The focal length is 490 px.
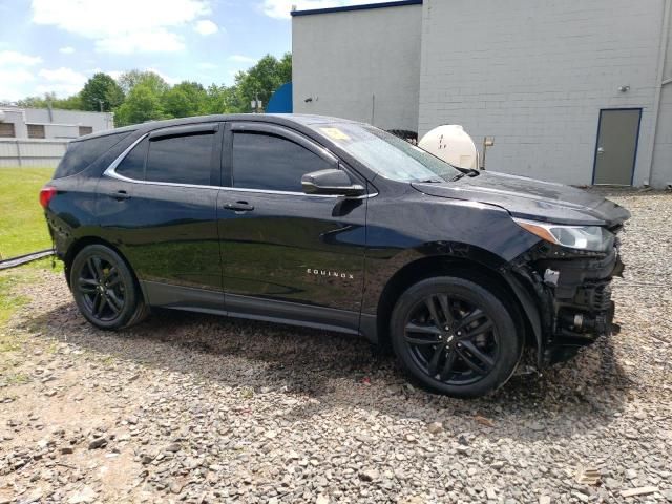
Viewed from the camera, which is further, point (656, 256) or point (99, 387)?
point (656, 256)

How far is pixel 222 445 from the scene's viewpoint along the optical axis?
2736 mm

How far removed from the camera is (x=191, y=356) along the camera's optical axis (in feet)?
12.7

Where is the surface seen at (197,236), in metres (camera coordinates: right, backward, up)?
(-1.06, -3.78, 0.12)

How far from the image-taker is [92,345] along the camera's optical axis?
4.11 m

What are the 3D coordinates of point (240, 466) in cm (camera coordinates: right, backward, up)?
(-49, -257, -112)

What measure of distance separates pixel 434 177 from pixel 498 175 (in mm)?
771

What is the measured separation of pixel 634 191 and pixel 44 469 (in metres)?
15.1

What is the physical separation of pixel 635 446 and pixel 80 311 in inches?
172

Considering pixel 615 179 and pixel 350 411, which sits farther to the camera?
pixel 615 179

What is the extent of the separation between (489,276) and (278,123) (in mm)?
1860

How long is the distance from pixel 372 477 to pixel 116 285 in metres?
2.88

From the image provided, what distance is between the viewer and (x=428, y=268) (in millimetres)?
3125

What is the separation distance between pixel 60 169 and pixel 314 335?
283cm

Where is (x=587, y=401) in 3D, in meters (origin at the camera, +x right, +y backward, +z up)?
(1.56, -3.05, -0.93)

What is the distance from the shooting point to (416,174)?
3.54 meters

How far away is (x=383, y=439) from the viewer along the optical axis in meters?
2.75

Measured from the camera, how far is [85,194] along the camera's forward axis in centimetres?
425

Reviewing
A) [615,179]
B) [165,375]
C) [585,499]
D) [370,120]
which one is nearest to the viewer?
[585,499]

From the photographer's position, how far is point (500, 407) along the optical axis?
3020mm

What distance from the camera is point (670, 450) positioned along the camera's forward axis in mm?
2590

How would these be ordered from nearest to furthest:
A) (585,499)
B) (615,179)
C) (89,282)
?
(585,499) → (89,282) → (615,179)

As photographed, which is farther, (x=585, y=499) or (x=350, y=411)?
(x=350, y=411)
